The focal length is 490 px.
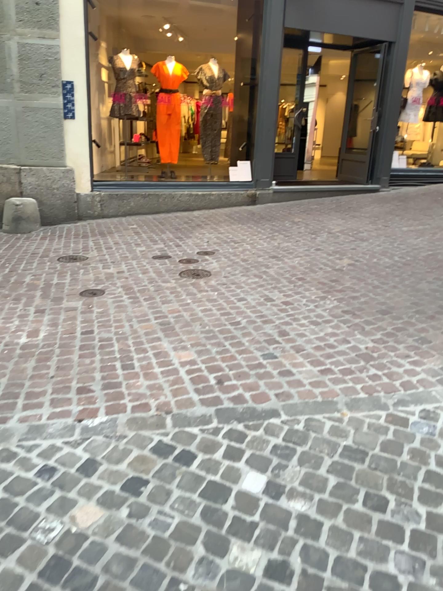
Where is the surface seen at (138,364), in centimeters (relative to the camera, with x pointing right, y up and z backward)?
(-45, -42, -270)

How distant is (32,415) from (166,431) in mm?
631

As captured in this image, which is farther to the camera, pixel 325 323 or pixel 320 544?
pixel 325 323

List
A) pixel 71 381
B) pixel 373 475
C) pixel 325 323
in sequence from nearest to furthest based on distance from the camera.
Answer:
pixel 373 475
pixel 71 381
pixel 325 323

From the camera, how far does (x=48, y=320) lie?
131 inches

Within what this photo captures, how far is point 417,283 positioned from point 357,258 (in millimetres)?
824

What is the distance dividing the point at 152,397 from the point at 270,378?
616 millimetres

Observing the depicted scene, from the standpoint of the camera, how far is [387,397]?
2377 mm

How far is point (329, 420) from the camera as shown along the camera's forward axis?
7.21 ft

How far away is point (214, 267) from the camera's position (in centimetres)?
448

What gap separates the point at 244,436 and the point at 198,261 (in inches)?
110

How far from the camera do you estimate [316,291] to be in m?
3.83

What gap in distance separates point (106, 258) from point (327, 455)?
11.3ft

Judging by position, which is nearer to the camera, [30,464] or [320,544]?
[320,544]

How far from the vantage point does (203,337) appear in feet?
9.98

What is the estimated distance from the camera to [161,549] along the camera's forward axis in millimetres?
1562

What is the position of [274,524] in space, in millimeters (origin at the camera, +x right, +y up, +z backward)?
(183, -798, -1659)

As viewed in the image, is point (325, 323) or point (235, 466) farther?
point (325, 323)

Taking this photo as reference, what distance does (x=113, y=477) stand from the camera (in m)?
1.85

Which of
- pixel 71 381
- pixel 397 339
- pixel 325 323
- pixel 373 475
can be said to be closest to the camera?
pixel 373 475

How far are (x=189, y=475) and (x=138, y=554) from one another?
1.22 feet

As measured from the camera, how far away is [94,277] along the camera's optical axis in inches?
169

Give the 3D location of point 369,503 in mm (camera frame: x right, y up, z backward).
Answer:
(530, -764, -1743)
